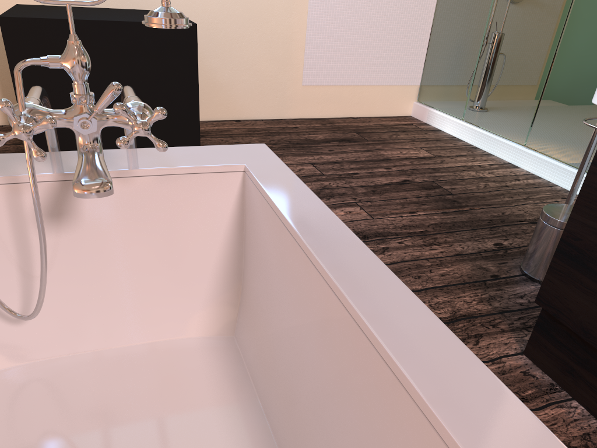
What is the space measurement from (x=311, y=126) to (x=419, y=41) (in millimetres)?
1185

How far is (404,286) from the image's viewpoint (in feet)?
2.26

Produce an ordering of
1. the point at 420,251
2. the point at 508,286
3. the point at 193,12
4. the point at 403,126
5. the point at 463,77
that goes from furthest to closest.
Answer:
the point at 403,126, the point at 463,77, the point at 193,12, the point at 420,251, the point at 508,286

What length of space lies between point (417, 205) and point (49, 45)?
6.39 ft

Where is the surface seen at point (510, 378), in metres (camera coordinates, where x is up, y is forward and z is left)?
(-0.40, 1.55, -0.64)

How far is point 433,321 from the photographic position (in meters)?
0.62

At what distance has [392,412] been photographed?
0.57m

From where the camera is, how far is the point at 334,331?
2.31ft

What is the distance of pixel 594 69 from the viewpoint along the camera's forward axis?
285 cm

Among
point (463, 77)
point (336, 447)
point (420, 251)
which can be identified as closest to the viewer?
point (336, 447)

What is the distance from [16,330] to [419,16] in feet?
13.1

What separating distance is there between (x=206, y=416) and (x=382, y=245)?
1440 millimetres

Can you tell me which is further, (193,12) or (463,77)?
(463,77)

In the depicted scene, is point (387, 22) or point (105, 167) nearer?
point (105, 167)

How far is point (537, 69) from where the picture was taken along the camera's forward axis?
3223 millimetres

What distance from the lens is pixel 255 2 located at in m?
3.67

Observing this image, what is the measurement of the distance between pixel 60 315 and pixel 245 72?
317 centimetres

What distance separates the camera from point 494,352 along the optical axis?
1656mm

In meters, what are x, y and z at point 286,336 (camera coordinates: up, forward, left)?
(-0.16, 0.91, 0.02)

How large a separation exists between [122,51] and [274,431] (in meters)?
2.20

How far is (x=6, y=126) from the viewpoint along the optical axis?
11.5ft

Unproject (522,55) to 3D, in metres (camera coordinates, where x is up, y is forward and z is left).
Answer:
(1.22, 3.33, -1.44)

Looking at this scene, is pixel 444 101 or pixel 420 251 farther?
pixel 444 101
